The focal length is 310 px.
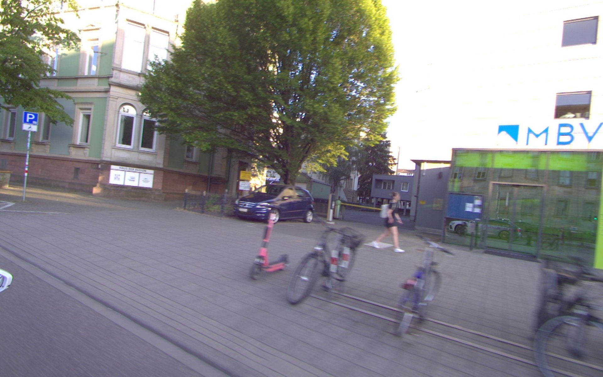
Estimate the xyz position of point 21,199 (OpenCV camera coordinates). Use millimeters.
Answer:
(-11189, 101, 12335)

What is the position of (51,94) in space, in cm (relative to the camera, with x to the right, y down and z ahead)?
(-1314, -517, 1624)

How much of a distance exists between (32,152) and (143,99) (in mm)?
12308

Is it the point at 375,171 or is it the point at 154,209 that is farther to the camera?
the point at 375,171

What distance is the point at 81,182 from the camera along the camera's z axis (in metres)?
17.6

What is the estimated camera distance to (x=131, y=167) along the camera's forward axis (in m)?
16.5

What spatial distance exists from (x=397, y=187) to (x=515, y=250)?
39051mm

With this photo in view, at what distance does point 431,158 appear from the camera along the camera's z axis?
17.4 metres

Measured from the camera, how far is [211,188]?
2263 centimetres

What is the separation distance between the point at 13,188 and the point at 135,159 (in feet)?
20.8

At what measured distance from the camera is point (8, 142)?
64.9ft

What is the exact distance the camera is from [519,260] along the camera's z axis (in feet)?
32.6

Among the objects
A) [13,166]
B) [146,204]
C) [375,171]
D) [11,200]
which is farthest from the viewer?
[375,171]

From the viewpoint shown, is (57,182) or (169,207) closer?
(169,207)

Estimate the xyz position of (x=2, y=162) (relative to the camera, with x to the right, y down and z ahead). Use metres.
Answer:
(-19.48, -2.15, 20.13)

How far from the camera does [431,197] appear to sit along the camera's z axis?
694 inches

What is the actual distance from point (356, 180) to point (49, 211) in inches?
2257

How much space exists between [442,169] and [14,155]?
26229 millimetres

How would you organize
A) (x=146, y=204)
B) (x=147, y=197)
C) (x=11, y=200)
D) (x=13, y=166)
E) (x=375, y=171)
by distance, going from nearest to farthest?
(x=11, y=200) → (x=146, y=204) → (x=147, y=197) → (x=13, y=166) → (x=375, y=171)

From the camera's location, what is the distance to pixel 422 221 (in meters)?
17.8

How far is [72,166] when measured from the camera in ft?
59.0

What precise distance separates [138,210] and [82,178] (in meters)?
8.10

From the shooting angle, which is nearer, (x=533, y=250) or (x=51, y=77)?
(x=533, y=250)
